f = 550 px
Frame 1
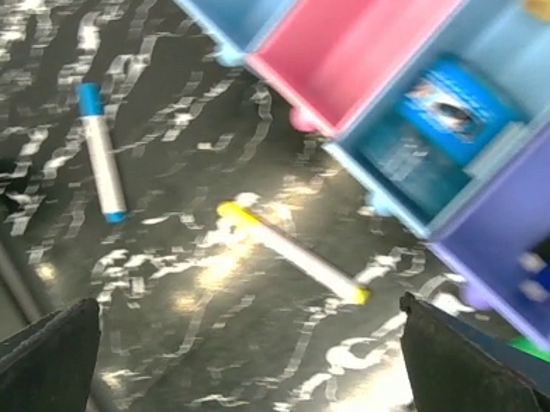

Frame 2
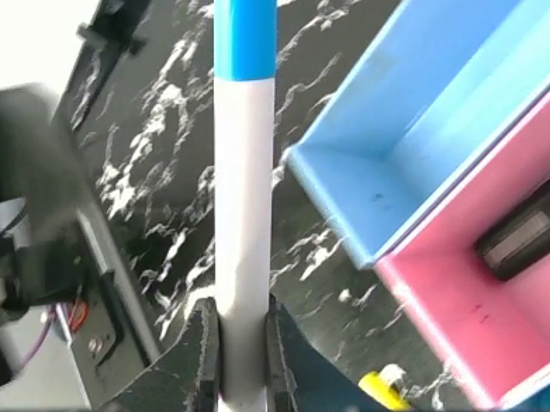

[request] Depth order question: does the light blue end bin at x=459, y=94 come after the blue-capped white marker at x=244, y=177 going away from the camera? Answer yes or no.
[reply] yes
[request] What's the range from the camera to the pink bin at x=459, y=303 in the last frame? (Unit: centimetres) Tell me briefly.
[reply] 24.4 cm, roughly.
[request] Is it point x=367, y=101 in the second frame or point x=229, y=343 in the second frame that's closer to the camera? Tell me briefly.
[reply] Point x=229, y=343 in the second frame, it seems.
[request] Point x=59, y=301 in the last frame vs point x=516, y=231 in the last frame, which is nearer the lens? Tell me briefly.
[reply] Point x=516, y=231 in the last frame is nearer the lens.
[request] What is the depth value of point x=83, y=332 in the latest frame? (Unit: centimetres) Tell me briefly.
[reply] 58.1 cm, roughly.
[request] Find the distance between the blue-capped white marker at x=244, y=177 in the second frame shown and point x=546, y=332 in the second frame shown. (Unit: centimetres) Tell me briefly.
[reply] Approximately 20.5 cm.
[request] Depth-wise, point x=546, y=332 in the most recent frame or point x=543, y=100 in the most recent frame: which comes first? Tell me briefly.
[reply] Closer: point x=543, y=100 in the most recent frame
